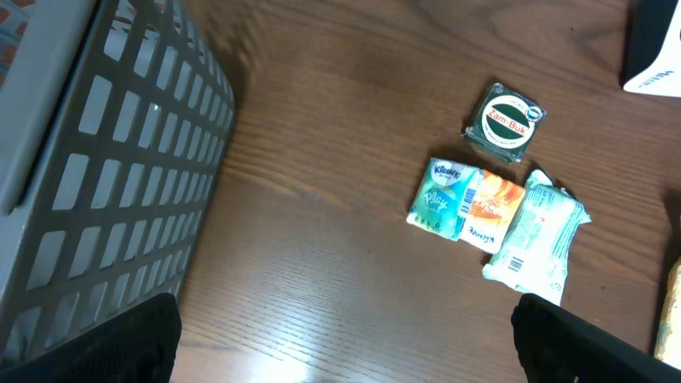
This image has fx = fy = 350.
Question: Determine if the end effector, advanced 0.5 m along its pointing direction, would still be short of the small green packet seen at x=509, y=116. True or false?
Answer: false

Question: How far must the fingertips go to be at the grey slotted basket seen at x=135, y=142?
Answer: 17.0 cm

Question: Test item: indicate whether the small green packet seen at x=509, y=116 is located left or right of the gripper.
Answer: right

